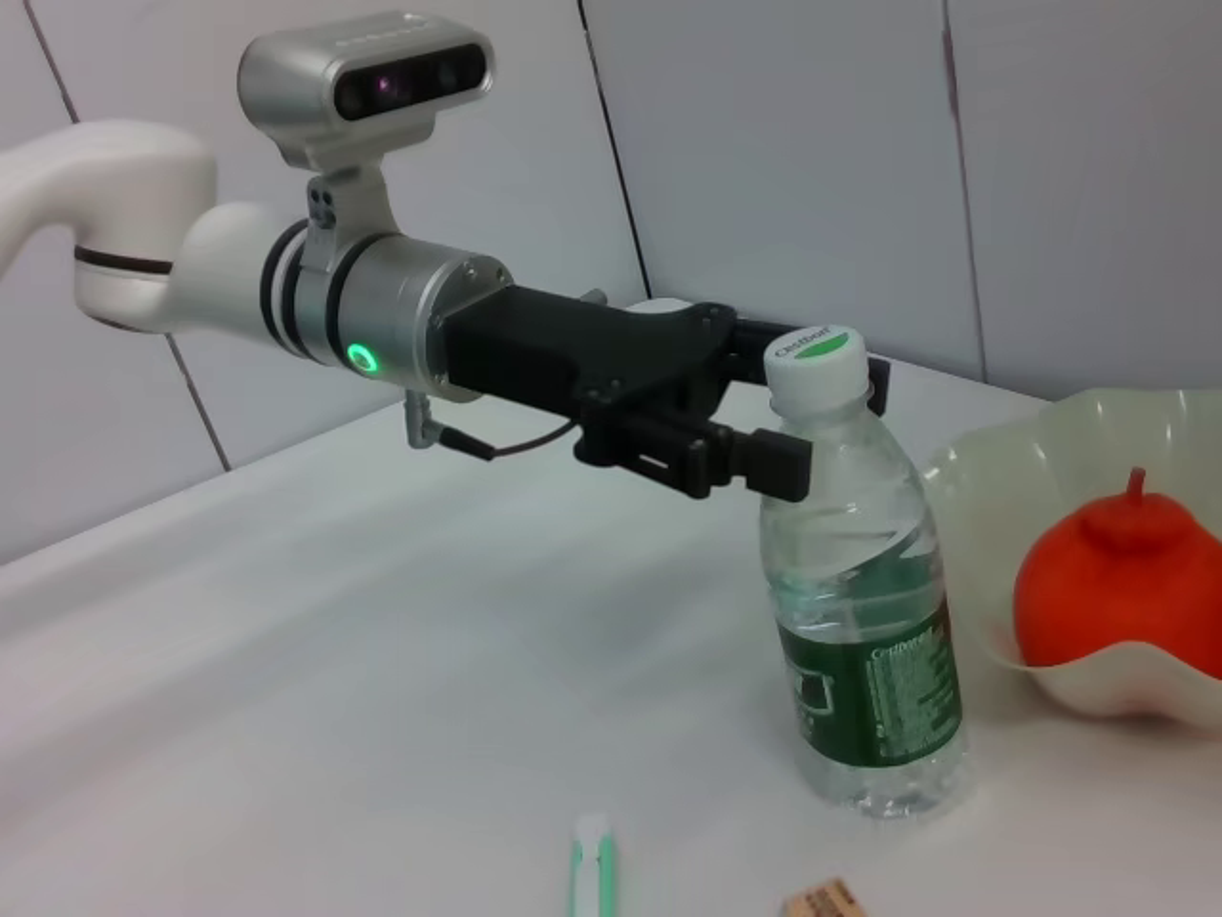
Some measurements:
the bottle physical width	6 cm
the bottle depth from viewpoint	37 cm
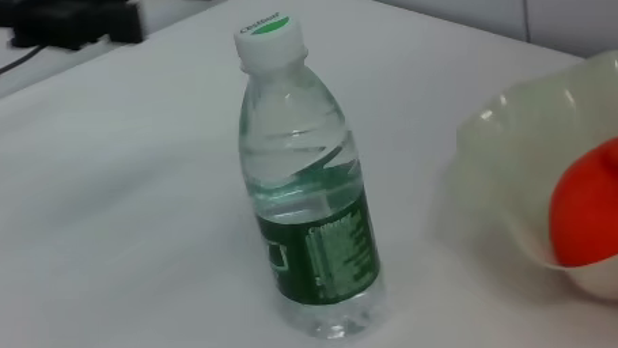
the plate depth from viewpoint	50 cm
